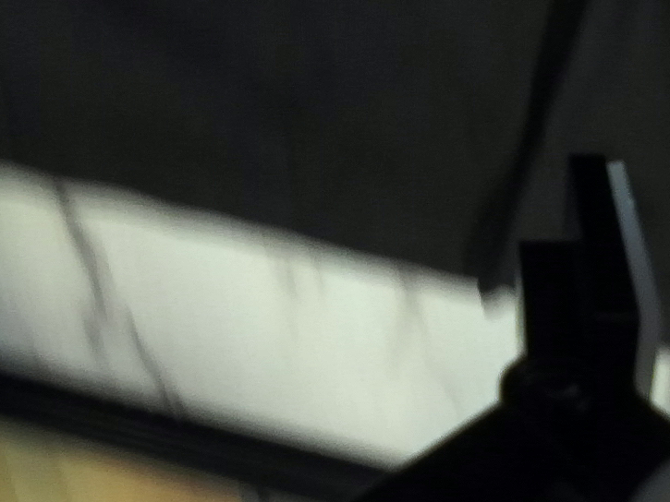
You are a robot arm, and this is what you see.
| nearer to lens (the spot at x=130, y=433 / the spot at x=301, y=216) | The spot at x=301, y=216 |
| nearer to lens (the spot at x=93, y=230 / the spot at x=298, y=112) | The spot at x=298, y=112 |
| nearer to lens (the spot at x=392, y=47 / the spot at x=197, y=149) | The spot at x=392, y=47 |
